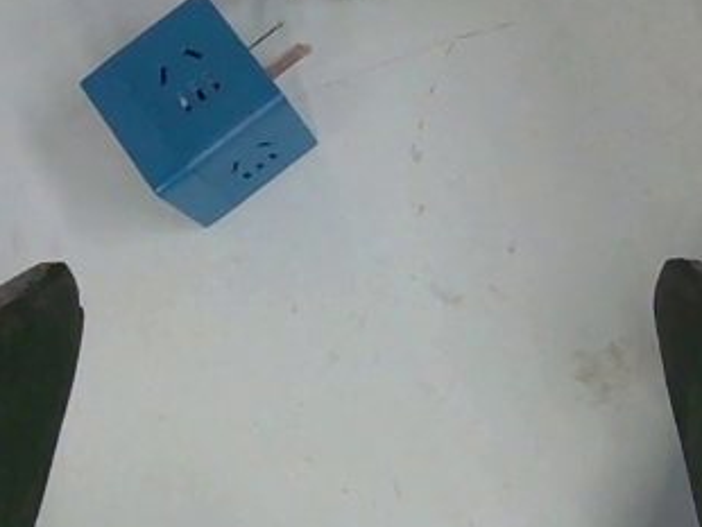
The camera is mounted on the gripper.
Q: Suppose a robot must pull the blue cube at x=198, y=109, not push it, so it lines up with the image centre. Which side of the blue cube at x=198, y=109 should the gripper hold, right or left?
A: right
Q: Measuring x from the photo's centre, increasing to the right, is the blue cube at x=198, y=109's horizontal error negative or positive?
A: negative
